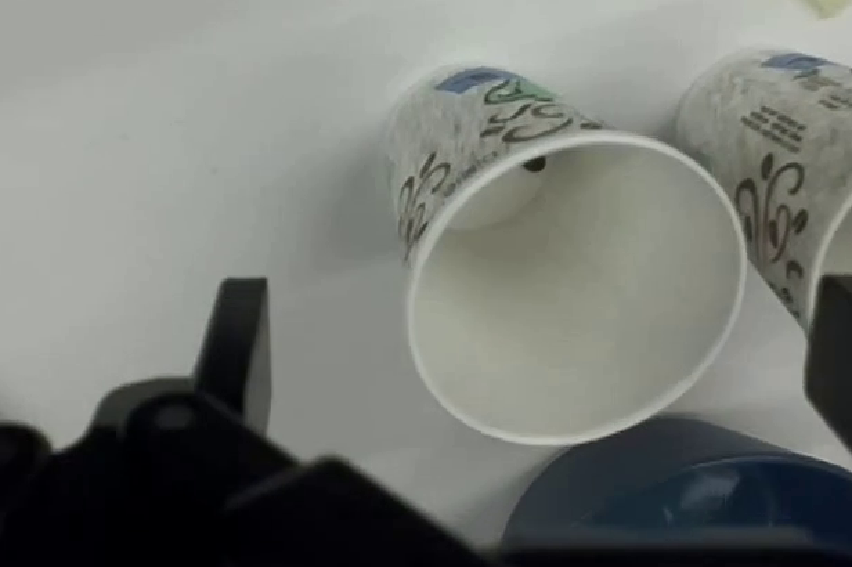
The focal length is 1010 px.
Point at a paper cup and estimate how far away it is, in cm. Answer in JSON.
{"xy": [566, 221], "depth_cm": 33.4}
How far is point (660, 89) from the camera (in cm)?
36.0
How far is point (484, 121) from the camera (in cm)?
27.4
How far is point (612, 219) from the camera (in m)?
0.313
